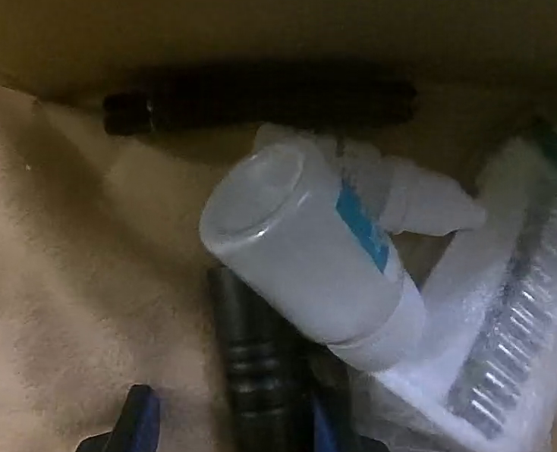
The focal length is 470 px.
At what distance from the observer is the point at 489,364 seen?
0.359 feet

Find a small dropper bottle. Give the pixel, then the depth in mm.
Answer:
(427, 208), 116 mm

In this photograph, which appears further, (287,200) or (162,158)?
(162,158)

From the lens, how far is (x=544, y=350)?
0.111m

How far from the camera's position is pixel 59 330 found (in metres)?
0.120

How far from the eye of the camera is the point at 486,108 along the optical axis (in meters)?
0.125

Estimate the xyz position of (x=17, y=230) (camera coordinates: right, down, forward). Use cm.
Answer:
(-7.6, 0.0, 12.2)

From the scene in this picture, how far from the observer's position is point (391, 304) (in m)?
0.097

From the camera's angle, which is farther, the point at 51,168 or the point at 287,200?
the point at 51,168

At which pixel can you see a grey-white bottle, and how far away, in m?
(306, 261), 0.089 m

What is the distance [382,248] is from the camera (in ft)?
0.319

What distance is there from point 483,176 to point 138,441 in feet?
0.362

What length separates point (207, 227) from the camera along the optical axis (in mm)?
93

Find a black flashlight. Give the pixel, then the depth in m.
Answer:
(264, 412), 0.101 m

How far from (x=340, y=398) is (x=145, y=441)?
4.7 cm

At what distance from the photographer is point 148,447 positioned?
3.72 inches

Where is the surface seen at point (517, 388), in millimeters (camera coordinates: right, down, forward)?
(65, 41, 109)

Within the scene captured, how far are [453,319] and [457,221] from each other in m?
0.025

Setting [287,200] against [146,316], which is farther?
[146,316]

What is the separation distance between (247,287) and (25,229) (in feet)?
0.229
